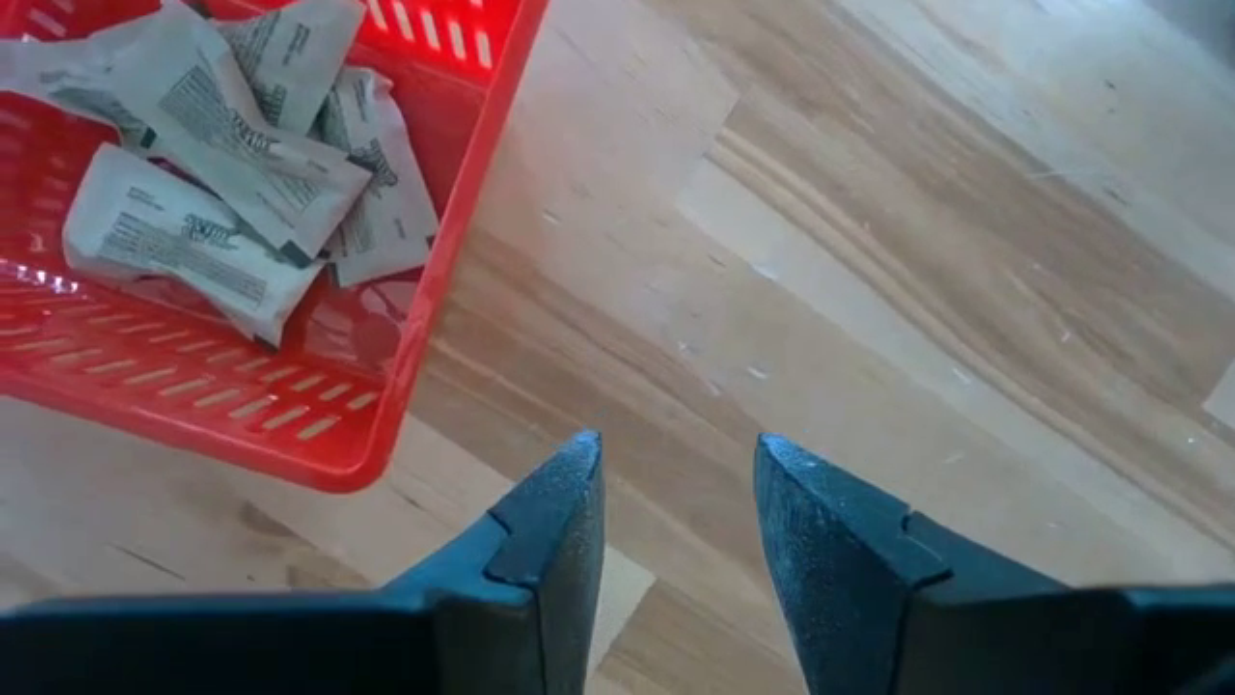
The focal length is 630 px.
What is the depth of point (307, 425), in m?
0.13
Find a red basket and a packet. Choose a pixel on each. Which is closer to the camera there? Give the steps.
Red basket: pixel (126, 356), depth ≈ 13.6 cm
Packet: pixel (147, 224), depth ≈ 15.9 cm
Comparison: 13.6 < 15.9
Answer: red basket
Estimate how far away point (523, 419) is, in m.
0.18
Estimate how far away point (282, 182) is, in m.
0.16
